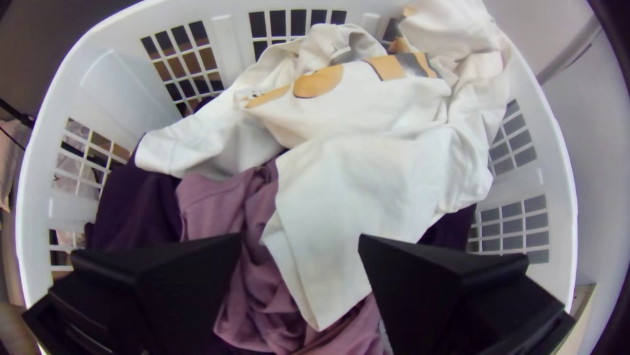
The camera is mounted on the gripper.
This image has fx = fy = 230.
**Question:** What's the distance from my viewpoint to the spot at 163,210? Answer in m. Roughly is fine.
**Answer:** 0.14 m

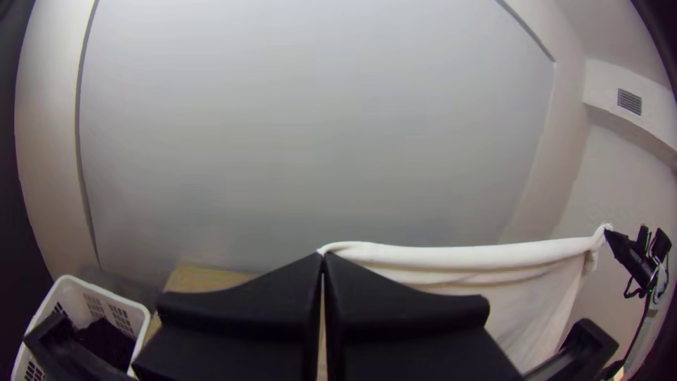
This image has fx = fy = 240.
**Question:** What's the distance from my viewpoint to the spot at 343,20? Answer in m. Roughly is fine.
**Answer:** 0.52 m

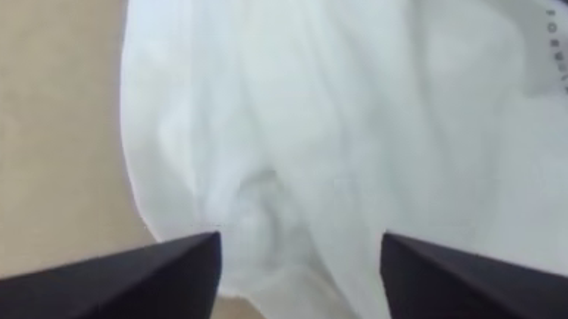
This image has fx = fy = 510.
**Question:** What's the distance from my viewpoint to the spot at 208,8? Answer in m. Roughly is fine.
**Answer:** 0.19 m

